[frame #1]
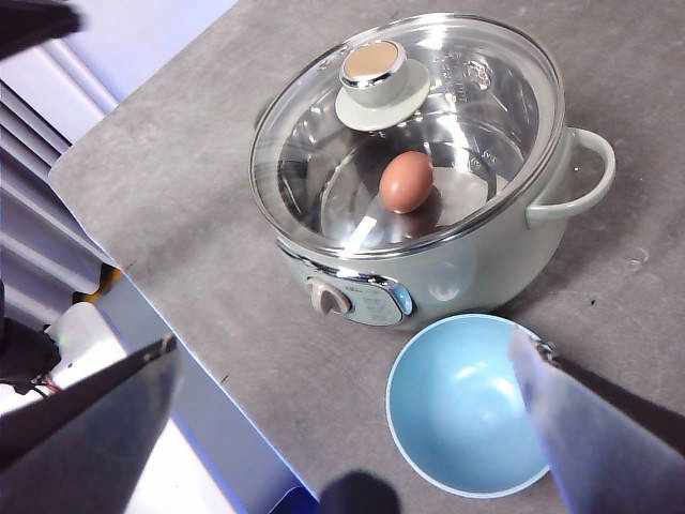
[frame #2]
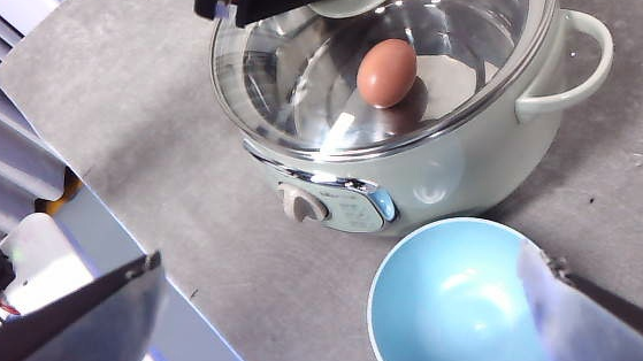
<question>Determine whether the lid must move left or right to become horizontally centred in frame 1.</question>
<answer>Left.</answer>
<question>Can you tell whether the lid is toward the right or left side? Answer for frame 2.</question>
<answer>Right.</answer>
